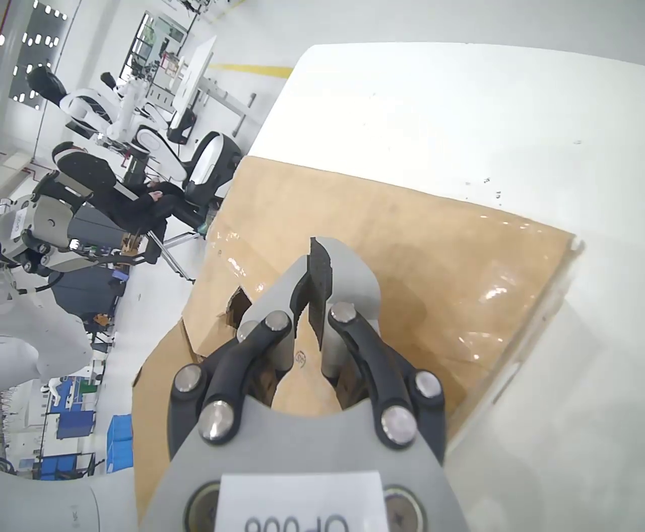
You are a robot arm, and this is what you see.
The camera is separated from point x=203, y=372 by 7 centimetres.
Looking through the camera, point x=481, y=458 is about 19 centimetres away.
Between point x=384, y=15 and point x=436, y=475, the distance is 199 centimetres.
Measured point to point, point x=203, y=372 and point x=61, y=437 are 615 centimetres apart.
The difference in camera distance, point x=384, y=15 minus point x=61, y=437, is -222 centimetres.
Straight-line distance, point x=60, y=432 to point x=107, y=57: 704 centimetres.
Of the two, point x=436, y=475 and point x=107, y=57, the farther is point x=107, y=57.
